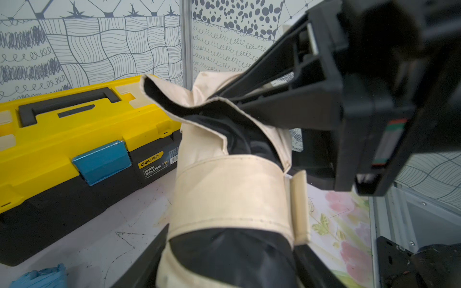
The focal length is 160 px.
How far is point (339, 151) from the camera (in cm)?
7.3
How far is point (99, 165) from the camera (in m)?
0.249
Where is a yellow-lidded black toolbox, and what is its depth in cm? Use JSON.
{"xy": [88, 142], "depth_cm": 23.4}
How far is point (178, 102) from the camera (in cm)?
8.7
